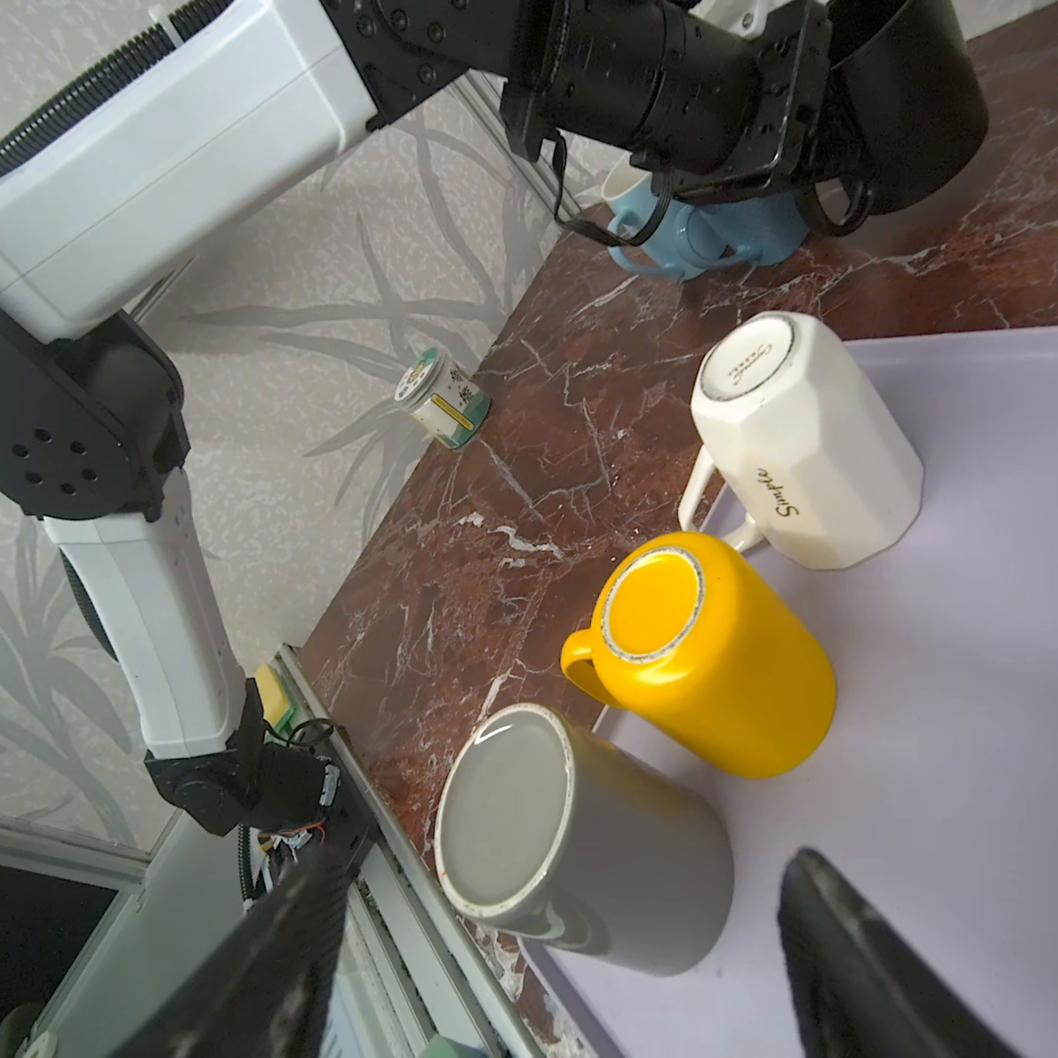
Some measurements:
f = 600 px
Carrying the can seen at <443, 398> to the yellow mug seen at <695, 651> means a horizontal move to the right in the frame.
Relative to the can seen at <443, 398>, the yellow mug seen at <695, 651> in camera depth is closer.
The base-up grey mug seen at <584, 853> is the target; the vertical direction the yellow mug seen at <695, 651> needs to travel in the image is down.
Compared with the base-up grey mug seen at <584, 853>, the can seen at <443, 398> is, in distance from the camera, farther.
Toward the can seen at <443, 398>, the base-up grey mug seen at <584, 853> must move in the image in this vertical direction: up.
